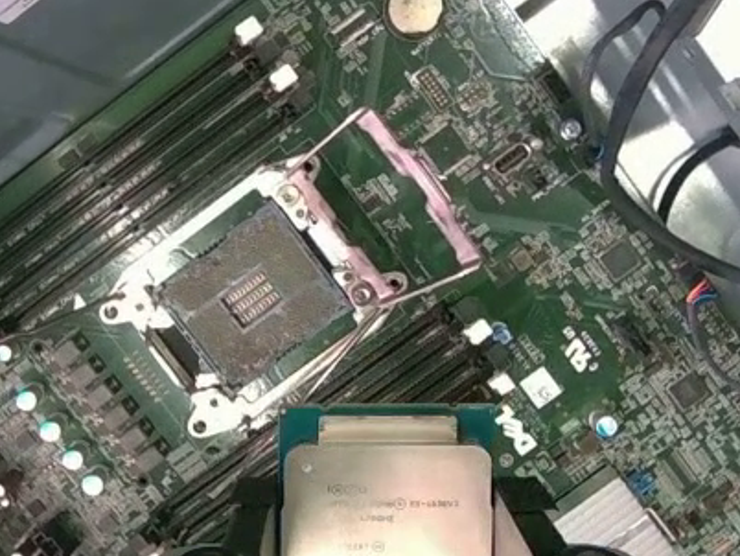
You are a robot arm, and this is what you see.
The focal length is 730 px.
Question: how wide would u say the dark socket is
Measure in m. Number only.
Answer: 0.058

Question: Is the dark socket or the cpu the nearer one?
Answer: cpu

Question: Estimate, in the real 3D scene, the distance from the dark socket at pixel (251, 310) to the cpu at pixel (387, 549). Measure in m. Number only.
Answer: 0.146

